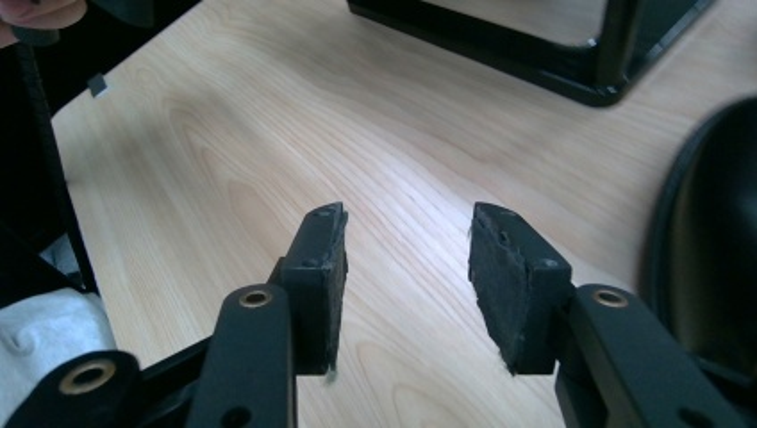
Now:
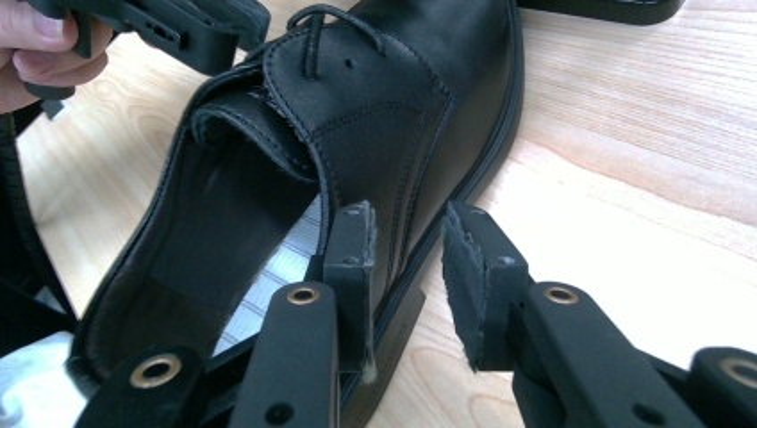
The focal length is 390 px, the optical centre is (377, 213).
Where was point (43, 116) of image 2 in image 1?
[87, 92]
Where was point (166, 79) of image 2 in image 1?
[200, 79]
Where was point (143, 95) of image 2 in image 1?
[178, 90]
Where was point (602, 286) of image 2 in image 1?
hidden
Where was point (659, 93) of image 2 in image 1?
[593, 168]
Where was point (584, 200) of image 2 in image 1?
hidden
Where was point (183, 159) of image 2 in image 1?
moved
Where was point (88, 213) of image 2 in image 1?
[114, 185]
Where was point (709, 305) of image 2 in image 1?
hidden
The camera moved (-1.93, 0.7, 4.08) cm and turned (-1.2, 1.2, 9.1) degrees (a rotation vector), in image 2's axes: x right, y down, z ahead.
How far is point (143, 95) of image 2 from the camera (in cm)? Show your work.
In image 1: (178, 90)
Lens distortion: small
With the camera's turn undone = (178, 90) rotated by (1.2, -1.2, -9.1) degrees = (148, 114)
Parallax in y = 114 - 95 = 19 px
Pixels from centre = 114 - 213 = -99 px
Depth = (focal length · move down - pixels from centre · move ahead) / parallax = (390 · 0.7 - (-99) · 4.08) / 19 = (273 - (-403.92)) / 19 = 676.92 / 19 = 35.6 cm
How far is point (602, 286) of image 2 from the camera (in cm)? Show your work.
In image 1: hidden, so can't triangulate
Estimated depth ≈ 15.0 cm
